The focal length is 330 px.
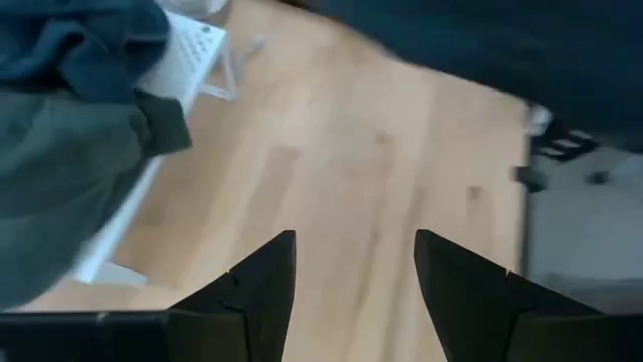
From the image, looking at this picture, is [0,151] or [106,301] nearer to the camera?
[0,151]

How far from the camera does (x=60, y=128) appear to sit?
0.788 feet

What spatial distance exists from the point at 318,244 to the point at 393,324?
0.494ft

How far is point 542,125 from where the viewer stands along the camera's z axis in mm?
589

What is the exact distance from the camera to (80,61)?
26.0 cm

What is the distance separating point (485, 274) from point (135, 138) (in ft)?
0.949

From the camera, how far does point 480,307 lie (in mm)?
69

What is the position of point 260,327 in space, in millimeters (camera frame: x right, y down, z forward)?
(-13, 30, 67)

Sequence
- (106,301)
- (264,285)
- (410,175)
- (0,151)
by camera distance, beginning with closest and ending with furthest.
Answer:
(264,285) → (0,151) → (106,301) → (410,175)

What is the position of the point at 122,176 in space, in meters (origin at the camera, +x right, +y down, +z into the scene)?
(-0.197, -0.008, 0.314)

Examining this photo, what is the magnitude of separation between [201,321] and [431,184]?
0.530 m

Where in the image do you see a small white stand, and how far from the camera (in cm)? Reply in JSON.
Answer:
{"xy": [186, 60], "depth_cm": 39.2}

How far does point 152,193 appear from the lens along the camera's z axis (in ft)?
1.535

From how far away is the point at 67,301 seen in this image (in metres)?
0.405

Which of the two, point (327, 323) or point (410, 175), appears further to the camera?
point (410, 175)

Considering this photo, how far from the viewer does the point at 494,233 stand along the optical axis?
1.700ft

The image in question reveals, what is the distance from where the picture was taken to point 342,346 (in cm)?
43.2

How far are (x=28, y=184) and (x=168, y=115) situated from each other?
12.5 centimetres
